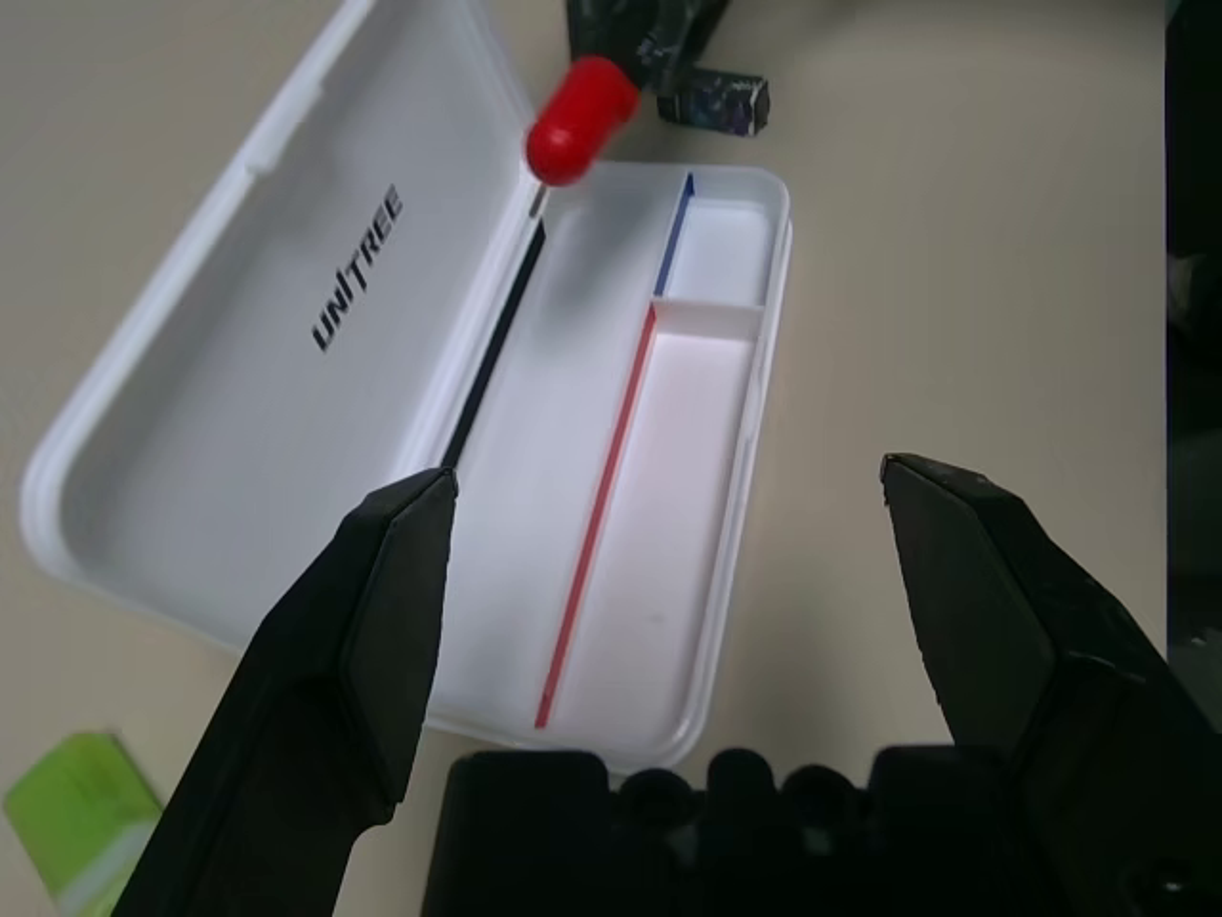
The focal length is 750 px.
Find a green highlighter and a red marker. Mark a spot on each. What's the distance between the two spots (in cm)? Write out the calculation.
Green highlighter: pixel (83, 812), depth ≈ 18.5 cm
Red marker: pixel (596, 100), depth ≈ 17.4 cm
Gap in the image plane ≈ 21.4 cm
Depth gap = 18.5 - 17.4 = 1.1 cm
Distance = sqrt(gap in the image plane^2 + depth gap^2) = sqrt(21.4^2 + 1.1^2) = 21.4 cm
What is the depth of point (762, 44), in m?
0.318
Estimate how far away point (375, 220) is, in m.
0.196
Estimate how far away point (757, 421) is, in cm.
21.8
